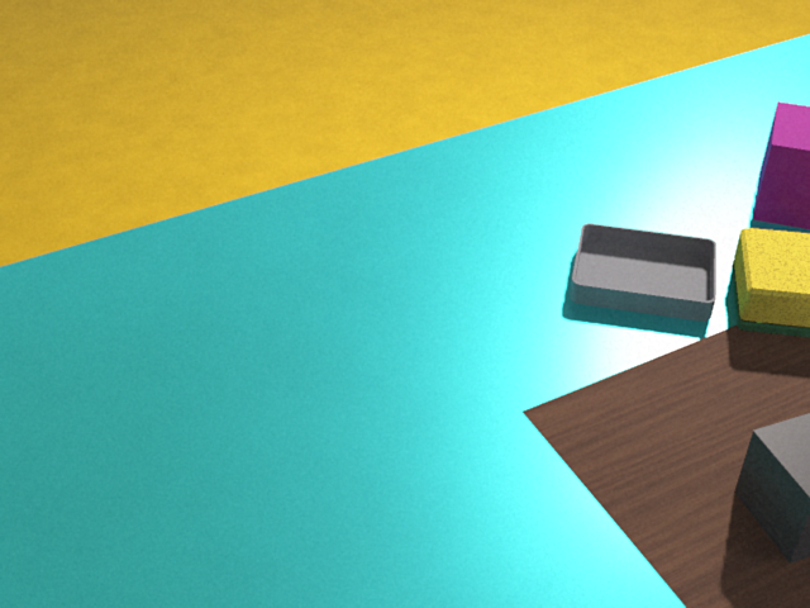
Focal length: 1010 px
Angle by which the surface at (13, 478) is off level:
0 deg
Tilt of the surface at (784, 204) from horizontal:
90 deg
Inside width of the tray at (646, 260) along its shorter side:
55mm
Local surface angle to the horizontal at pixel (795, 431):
0 deg
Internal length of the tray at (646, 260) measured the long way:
73mm
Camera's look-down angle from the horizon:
40 deg
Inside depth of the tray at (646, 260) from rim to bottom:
12mm
